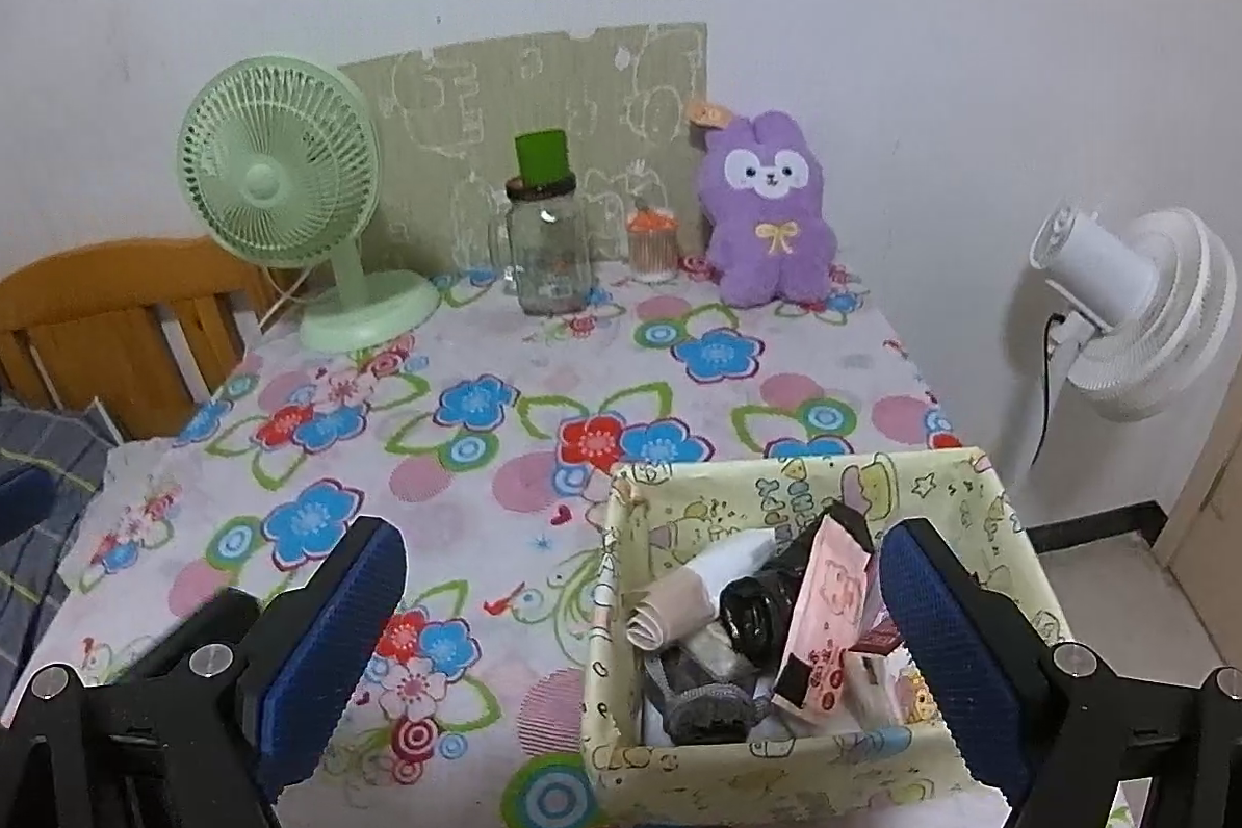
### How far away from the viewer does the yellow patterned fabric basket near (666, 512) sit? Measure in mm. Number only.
320

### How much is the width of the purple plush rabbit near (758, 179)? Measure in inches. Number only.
4.7

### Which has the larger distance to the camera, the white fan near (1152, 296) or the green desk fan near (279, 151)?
white fan

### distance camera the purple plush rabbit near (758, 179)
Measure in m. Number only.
0.642

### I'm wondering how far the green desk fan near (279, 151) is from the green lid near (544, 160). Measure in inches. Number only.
10.0

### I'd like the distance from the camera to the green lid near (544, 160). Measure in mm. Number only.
598

